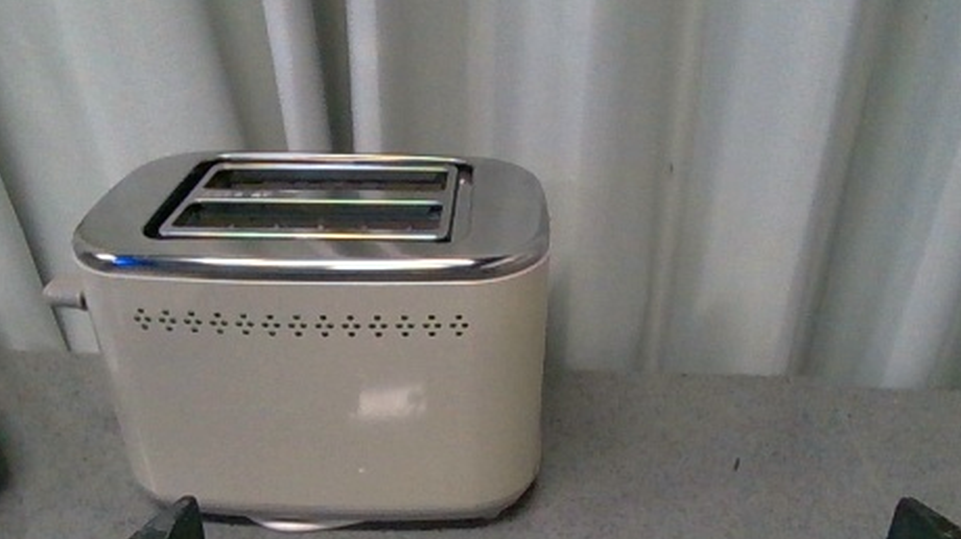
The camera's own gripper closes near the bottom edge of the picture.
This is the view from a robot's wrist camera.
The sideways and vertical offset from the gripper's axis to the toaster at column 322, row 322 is 7.7 cm left and 13.2 cm down.
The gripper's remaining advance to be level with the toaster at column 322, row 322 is 28.4 cm.
